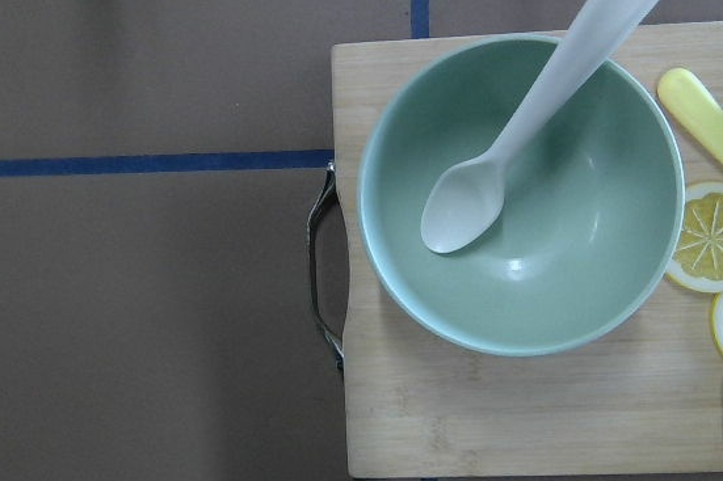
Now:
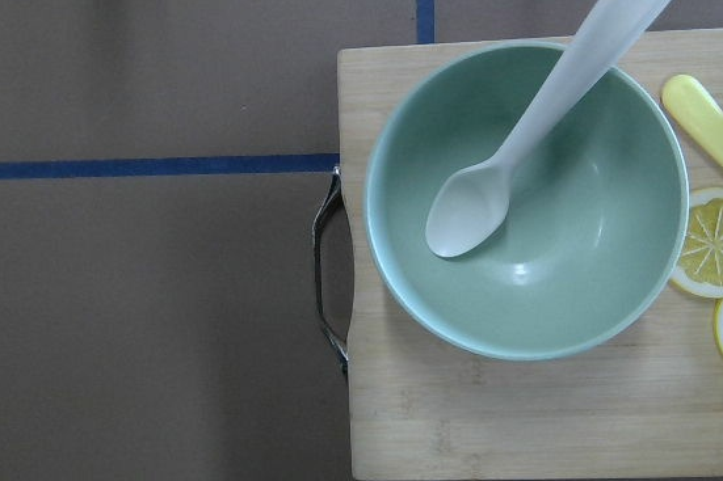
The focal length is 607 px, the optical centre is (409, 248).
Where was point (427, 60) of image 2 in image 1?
[421, 55]
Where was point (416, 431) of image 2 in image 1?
[413, 428]
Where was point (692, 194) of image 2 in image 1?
[688, 188]
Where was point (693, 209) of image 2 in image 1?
[689, 203]
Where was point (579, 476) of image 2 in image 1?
[576, 472]
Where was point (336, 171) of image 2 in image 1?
[331, 166]
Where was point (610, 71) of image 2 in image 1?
[605, 64]
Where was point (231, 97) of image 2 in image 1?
[225, 93]
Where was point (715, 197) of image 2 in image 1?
[712, 191]
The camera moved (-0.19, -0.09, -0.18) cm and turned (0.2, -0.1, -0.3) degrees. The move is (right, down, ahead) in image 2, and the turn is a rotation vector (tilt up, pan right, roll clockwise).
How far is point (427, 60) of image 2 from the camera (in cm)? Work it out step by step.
In image 1: (421, 55)
Lens distortion: small
With the camera's turn undone = (421, 55) rotated by (-0.2, 0.1, 0.3) degrees = (423, 57)
Parallax in x = 423 − 427 = -4 px, too small to triangulate
Depth by eye ≈ 32.9 cm
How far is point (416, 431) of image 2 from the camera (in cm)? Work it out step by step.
In image 1: (413, 428)
Lens distortion: small
With the camera's turn undone = (413, 428) rotated by (-0.2, 0.1, 0.3) degrees = (413, 430)
Parallax in x = 413 − 416 = -3 px, too small to triangulate
Depth by eye ≈ 33.4 cm
